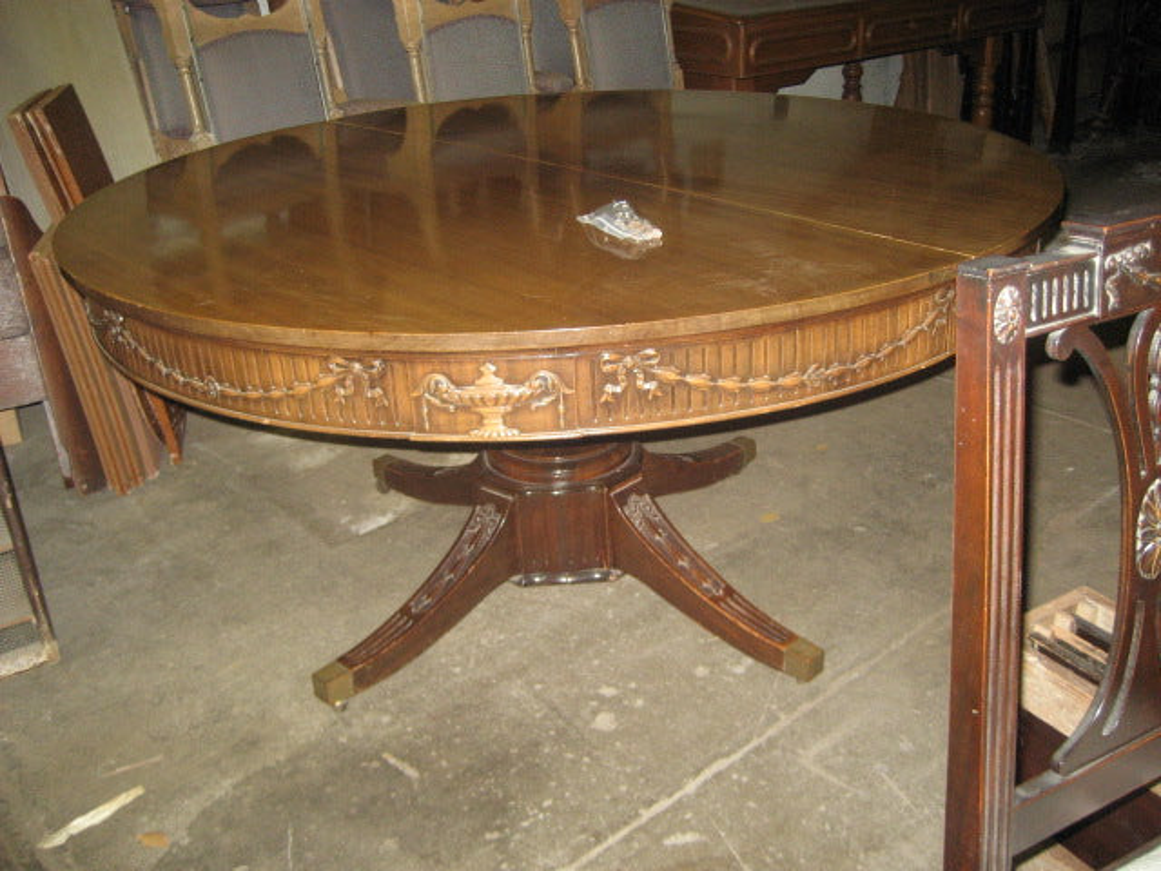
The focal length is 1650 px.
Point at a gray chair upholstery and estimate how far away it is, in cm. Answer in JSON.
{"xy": [258, 82], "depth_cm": 426.3}
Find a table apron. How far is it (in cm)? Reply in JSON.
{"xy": [539, 378], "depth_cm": 227.9}
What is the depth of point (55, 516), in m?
3.688
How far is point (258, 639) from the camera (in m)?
3.163
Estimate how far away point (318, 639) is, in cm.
315.0
